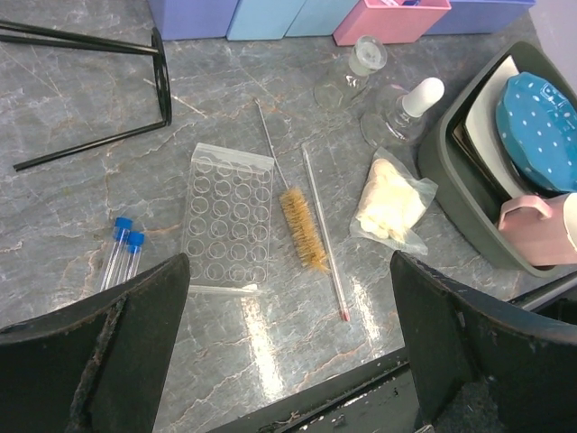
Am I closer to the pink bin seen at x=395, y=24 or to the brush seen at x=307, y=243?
The closer one is the brush.
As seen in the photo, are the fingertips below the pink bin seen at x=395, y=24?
Yes.
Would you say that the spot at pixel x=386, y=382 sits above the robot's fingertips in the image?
No.
